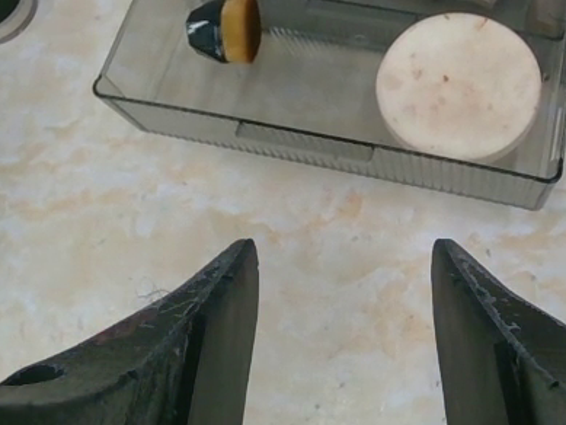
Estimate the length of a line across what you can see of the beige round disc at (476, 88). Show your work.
Actual size ≈ 8.7 cm
Endpoints: (379, 68), (538, 102)
Size in pixels = √((538 - 379)² + (102 - 68)²) = 163 px
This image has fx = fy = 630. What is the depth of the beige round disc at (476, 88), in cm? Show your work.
Depth = focal length × actual size / size in pixels = 630 × 8.7 / 163 = 33.6 cm
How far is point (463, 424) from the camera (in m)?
0.106
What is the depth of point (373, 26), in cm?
43.4
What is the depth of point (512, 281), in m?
0.367
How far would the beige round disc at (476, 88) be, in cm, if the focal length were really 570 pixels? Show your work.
Depth = focal length × actual size / size in pixels = 570 × 8.7 / 163 = 30.4 cm
